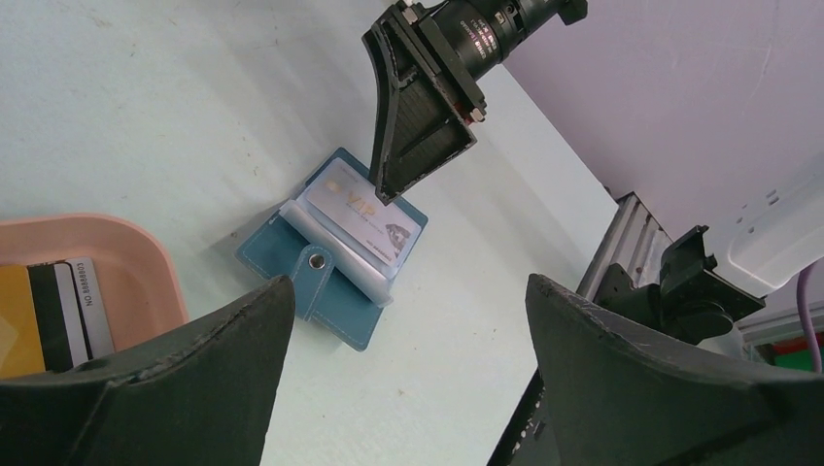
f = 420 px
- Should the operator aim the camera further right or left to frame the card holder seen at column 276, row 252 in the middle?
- left
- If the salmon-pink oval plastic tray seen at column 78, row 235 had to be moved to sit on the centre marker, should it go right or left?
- right
